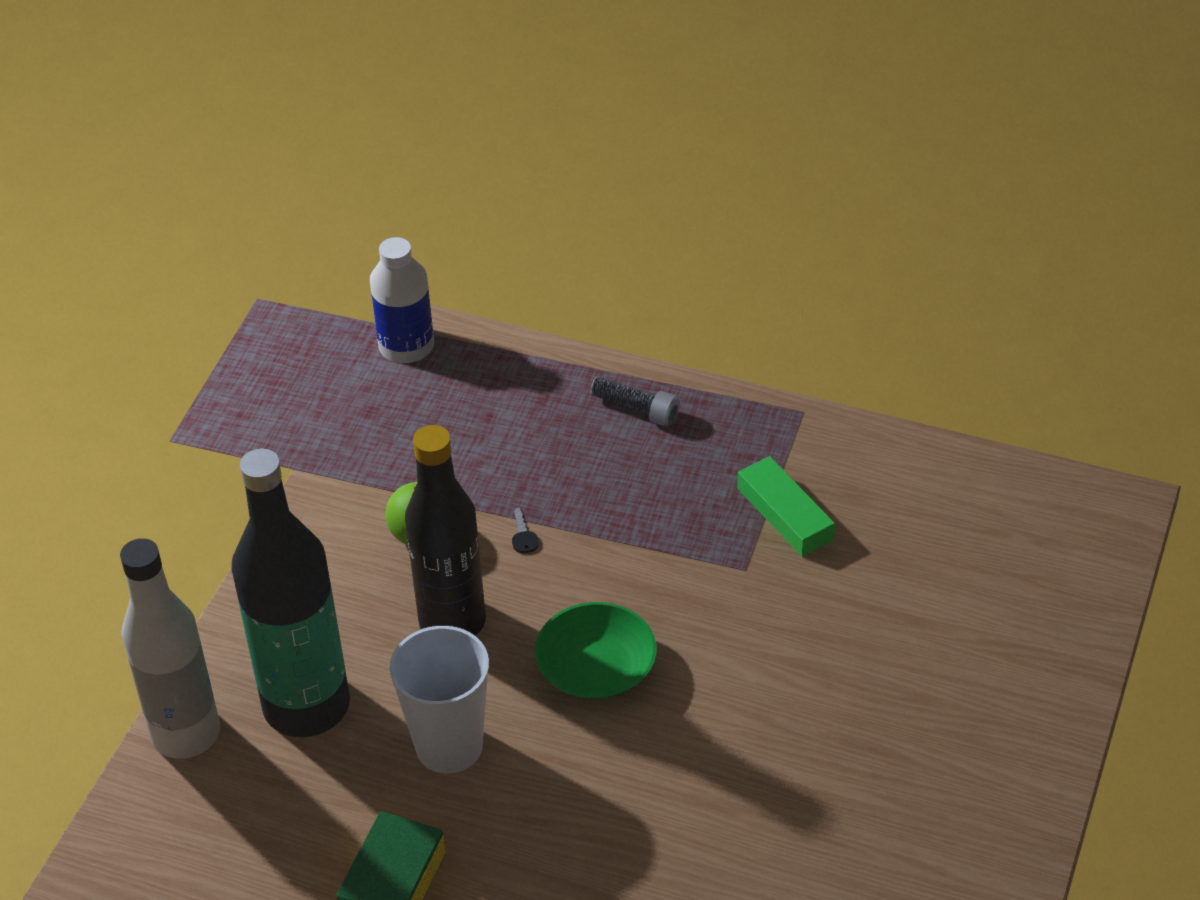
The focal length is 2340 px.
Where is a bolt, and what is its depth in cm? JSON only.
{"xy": [638, 400], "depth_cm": 222.8}
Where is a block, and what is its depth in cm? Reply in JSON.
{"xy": [786, 506], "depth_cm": 212.7}
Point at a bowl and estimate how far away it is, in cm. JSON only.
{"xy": [595, 650], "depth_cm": 204.4}
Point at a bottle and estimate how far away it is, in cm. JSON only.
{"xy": [401, 304], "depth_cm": 224.6}
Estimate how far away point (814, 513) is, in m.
2.12
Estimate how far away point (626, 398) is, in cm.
223.2
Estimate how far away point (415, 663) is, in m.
1.94
